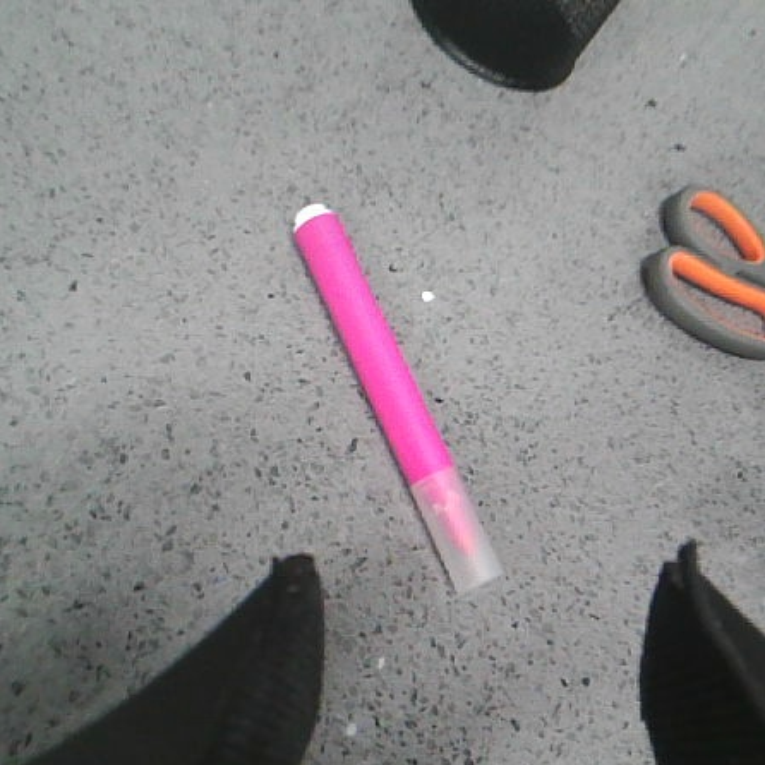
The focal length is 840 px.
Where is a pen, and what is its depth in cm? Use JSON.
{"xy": [445, 505], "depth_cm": 25.1}
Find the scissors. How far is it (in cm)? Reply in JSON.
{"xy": [750, 278], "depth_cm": 36.5}
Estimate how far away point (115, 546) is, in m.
0.217
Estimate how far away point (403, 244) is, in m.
0.301
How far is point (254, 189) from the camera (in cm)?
28.3
